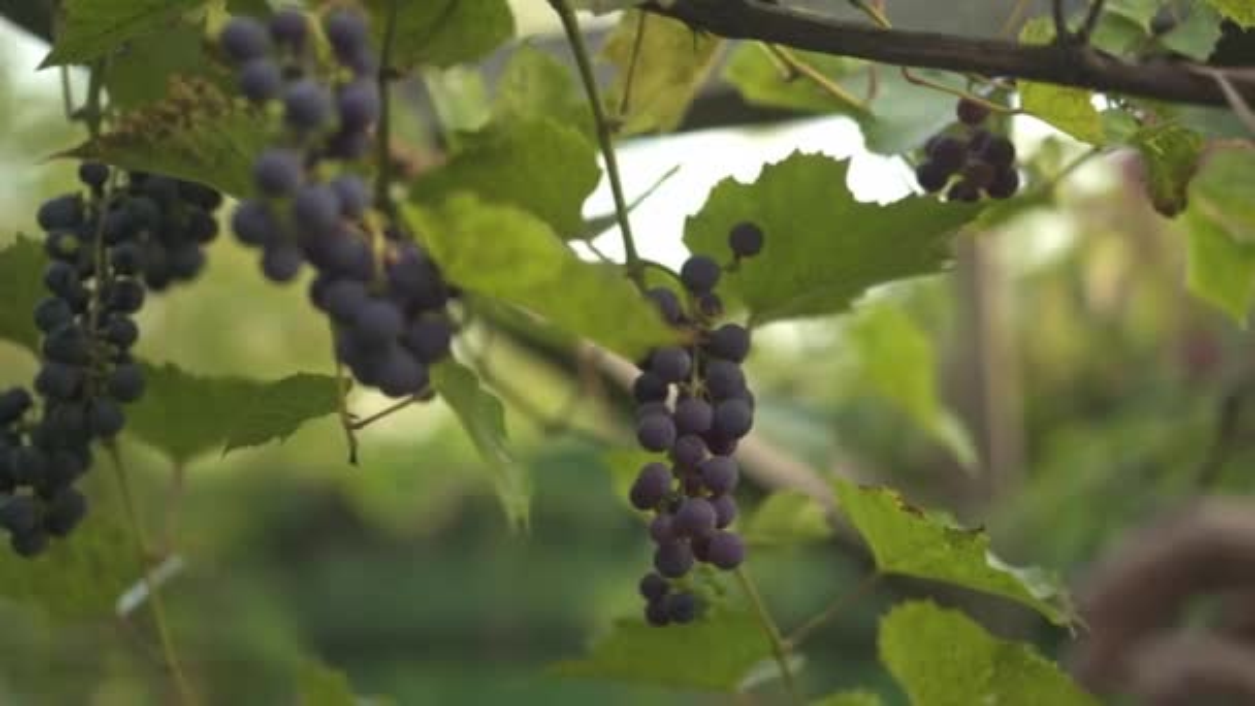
what is distance of the green grape leaf near [820, 238] to the camera
Measure in inches. Just the number.
38.6
how far apart the purple grape bunch near [692, 434] and the green grape leaf near [820, 238]
Measure in inches. Just the number.
5.0
Which one is closer to the lens, point [905, 108] or the purple grape bunch near [692, 434], in this image?
purple grape bunch near [692, 434]
From where this photo was taken, how far away is point [519, 261] (inches)? Just the number.
29.9
Guess how far point [73, 285] is from the lens. Measure in inches. Just the number.
39.9
Looking at this photo, what's the depth of point [38, 496] (inches)? Just the number.
40.5
